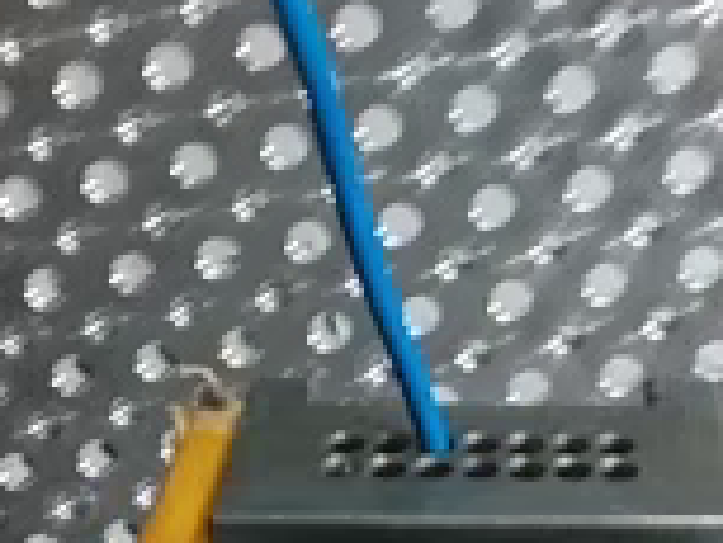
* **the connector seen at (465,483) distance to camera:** 12 cm
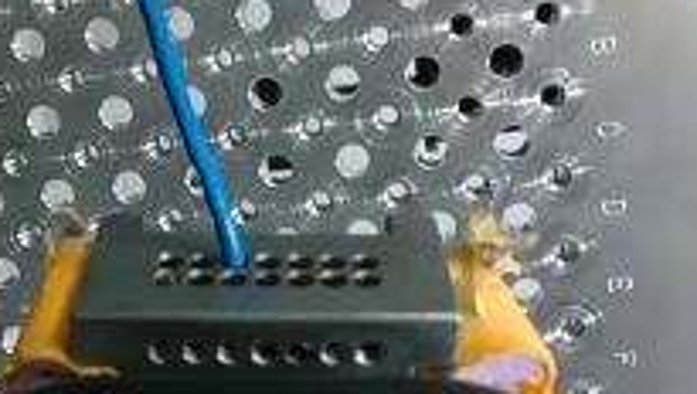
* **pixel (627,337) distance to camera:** 27 cm
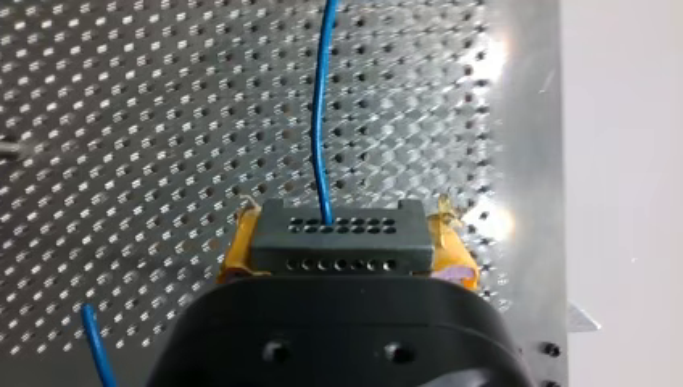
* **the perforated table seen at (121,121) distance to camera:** 36 cm
